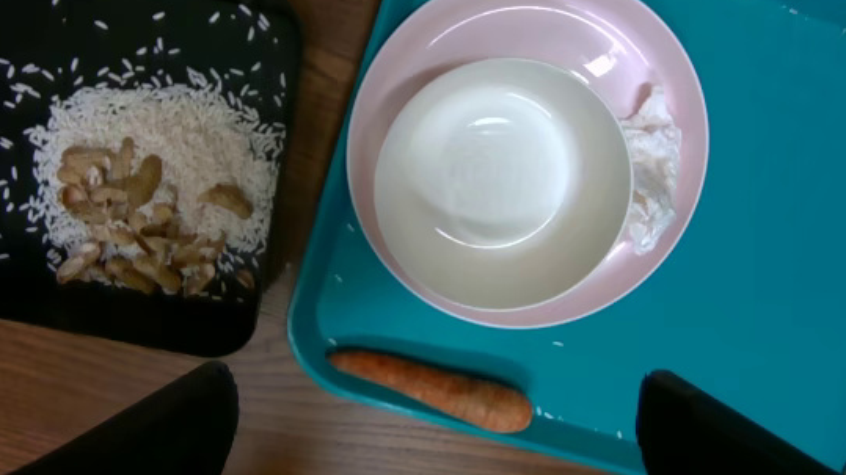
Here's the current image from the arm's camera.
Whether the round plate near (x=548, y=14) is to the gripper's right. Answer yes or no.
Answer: yes
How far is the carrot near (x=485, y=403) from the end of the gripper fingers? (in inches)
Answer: ~8.4 in
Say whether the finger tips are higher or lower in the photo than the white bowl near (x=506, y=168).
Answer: lower
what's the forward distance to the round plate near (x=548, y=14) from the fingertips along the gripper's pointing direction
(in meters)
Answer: ~0.202 m
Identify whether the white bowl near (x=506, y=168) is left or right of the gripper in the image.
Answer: right
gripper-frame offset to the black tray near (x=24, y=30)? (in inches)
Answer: 8.3 in to the left, 1.6 in up, 7.8 in forward
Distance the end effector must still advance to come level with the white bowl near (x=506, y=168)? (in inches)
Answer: ~7.4 in
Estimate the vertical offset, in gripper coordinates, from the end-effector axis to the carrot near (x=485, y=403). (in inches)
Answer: 6.2 in down
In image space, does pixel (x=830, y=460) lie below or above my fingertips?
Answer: below
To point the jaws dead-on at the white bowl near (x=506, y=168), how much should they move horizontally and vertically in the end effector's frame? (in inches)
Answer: 1.4 in to the right, 1.2 in down
